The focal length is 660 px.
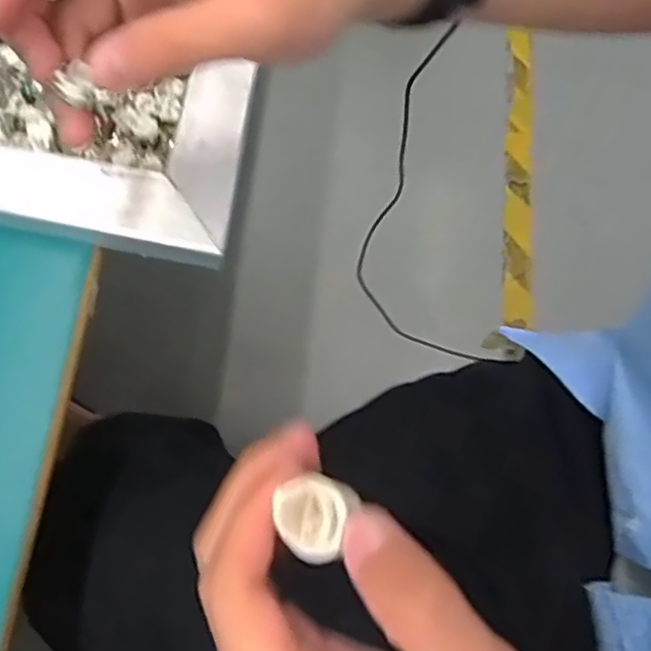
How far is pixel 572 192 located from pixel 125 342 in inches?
29.66

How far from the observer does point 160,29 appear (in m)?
0.20

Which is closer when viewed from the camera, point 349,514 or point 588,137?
point 349,514

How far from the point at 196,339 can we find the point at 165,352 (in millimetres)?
59

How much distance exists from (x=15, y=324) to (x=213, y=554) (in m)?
0.28

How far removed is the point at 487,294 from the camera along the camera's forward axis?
1.18 metres

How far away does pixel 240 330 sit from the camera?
1.05 m

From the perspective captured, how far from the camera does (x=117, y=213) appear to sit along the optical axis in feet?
1.03

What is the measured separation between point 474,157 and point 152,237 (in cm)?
103.0

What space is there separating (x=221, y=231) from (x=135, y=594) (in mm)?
222

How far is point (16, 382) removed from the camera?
0.42 metres

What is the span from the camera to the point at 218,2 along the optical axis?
0.20 m

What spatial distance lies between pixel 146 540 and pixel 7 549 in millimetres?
81

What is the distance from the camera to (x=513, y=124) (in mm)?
1265

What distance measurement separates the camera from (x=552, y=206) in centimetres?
116.8

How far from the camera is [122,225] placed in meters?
0.31

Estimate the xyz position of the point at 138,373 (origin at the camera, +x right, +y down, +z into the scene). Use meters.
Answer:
(-0.311, 0.078, 1.065)

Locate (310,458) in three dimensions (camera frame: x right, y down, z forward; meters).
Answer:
(-0.008, 0.042, 0.234)

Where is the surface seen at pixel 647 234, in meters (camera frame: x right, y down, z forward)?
(0.470, -0.154, 1.154)
